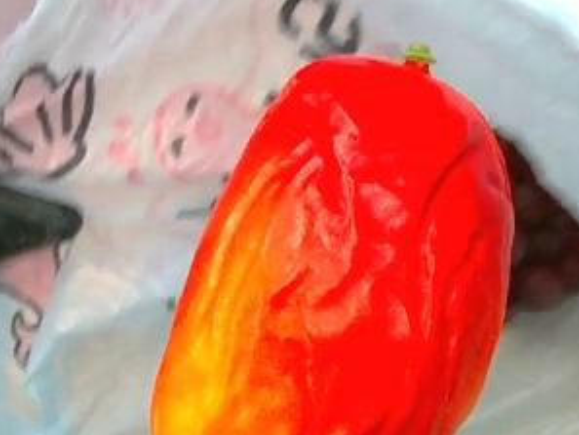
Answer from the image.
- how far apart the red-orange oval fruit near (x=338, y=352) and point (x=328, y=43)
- Approximately 16.2 cm.
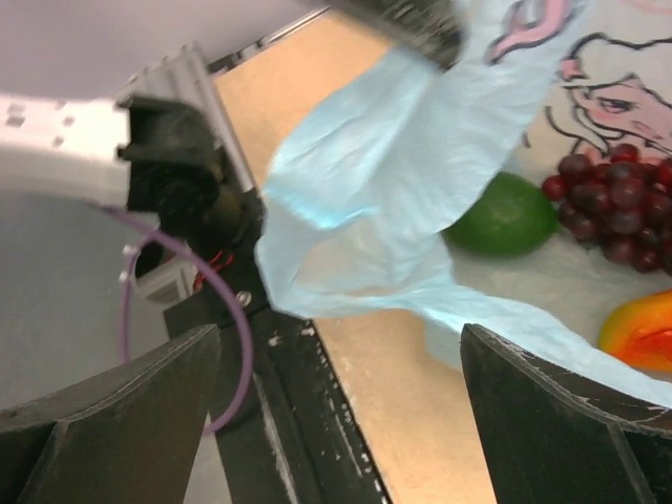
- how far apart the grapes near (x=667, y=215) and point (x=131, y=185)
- Approximately 37.2 cm.
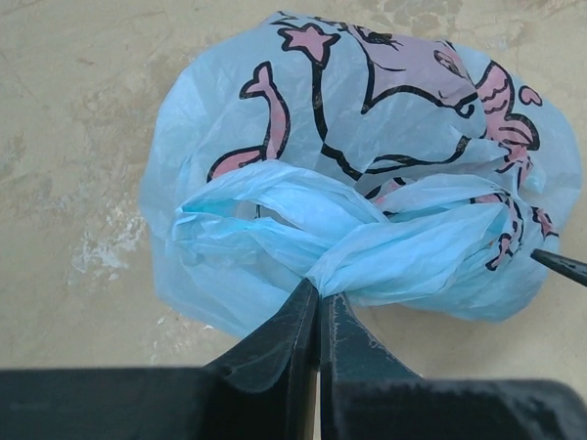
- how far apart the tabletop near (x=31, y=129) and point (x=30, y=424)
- Approximately 40.6 cm.
